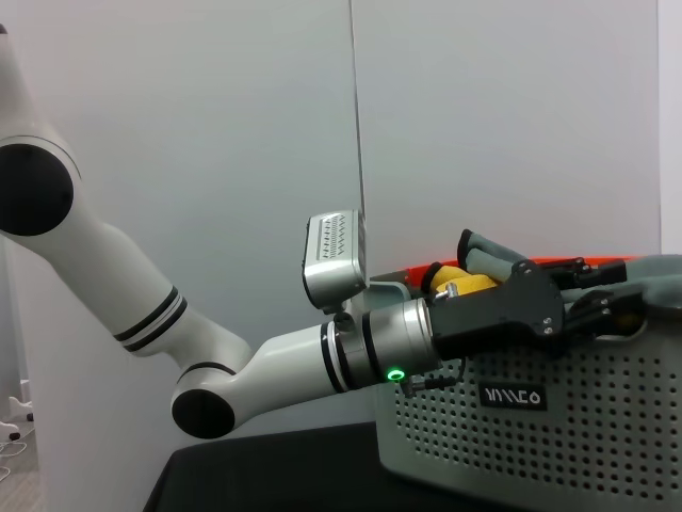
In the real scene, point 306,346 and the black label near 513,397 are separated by 17.8 centimeters, point to point.
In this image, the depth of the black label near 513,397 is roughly 52.9 centimeters.
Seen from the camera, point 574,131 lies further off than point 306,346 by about 30.9 centimeters.
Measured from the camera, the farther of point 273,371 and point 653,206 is point 653,206.
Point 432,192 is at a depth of 77.0 centimeters.
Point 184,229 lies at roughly 73.9 centimeters from the camera.
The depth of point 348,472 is 65.4 centimeters.
